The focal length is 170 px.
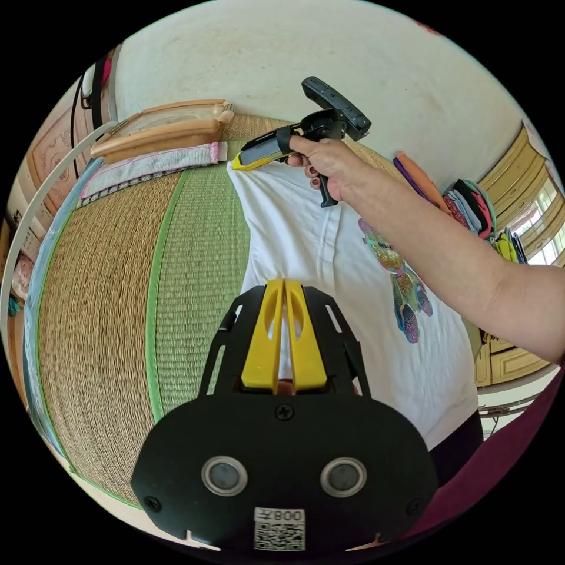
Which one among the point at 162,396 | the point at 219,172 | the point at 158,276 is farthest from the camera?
the point at 219,172

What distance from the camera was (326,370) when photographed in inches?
2.56

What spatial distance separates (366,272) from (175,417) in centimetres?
31.5

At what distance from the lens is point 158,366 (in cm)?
14.6

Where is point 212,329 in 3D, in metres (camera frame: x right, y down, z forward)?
(-0.086, 0.049, 0.182)

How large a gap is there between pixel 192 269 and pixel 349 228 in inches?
11.80

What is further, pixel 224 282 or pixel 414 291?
pixel 414 291

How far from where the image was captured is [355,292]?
25.6 centimetres

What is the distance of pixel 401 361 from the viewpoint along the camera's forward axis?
232 mm

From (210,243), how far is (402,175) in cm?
108.0

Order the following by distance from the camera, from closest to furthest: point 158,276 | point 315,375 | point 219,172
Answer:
point 315,375 < point 158,276 < point 219,172

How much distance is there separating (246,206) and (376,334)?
0.30 metres

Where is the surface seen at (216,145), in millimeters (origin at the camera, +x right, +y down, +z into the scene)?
(-157, -328, 276)

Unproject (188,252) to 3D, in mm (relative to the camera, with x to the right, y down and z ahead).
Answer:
(-136, -50, 208)

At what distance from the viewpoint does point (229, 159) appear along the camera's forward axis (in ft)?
1.00

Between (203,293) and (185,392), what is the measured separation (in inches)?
4.83

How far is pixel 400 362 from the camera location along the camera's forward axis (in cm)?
23.1

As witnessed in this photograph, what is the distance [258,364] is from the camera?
6.7 cm

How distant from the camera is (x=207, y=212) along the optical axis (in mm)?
240

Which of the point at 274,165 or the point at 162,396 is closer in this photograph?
the point at 162,396

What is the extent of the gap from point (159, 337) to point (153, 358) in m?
0.03

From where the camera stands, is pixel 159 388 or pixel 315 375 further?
pixel 159 388

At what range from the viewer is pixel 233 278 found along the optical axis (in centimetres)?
21.4
